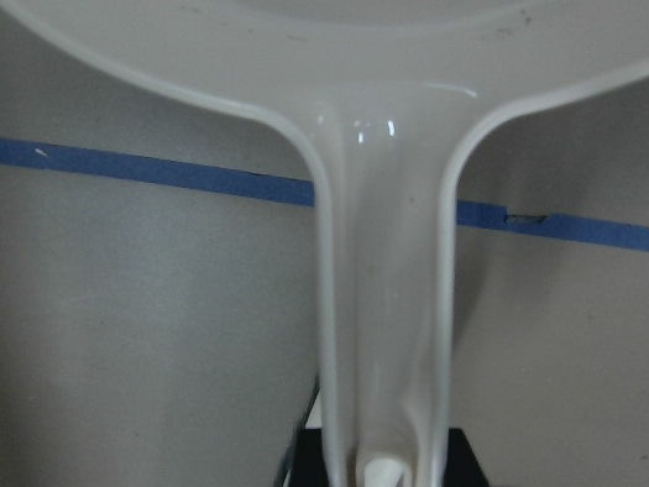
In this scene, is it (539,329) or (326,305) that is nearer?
(326,305)

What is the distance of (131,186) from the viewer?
0.214 metres

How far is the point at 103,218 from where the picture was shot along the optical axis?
22.1cm

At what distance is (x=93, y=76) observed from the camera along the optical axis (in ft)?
0.644

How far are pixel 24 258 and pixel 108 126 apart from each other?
0.070 m

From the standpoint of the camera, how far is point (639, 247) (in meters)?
0.212

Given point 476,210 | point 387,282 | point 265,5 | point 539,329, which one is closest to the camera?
point 387,282

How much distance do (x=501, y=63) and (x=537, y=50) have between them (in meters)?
0.011

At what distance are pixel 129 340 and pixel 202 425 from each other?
5.5cm

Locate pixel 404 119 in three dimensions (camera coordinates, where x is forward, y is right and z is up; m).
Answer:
(0.139, 0.019, 0.030)

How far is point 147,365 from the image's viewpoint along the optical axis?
9.93 inches

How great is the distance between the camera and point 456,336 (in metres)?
0.235

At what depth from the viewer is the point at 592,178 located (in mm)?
201

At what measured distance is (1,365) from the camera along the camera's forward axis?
0.846 feet

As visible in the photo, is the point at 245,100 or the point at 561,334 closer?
the point at 245,100

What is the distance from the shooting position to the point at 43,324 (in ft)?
0.807

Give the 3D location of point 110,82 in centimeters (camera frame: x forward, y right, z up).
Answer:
(19.7, -7.2, 5.4)

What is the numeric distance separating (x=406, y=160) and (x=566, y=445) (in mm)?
191

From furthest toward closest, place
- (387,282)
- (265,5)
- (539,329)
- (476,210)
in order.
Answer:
1. (539,329)
2. (476,210)
3. (265,5)
4. (387,282)

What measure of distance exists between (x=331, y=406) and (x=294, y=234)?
3.63 inches

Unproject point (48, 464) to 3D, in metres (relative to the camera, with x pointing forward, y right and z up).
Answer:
(0.286, -0.137, -0.110)

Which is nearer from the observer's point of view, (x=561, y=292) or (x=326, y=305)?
(x=326, y=305)

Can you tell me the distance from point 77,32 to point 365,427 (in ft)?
0.360
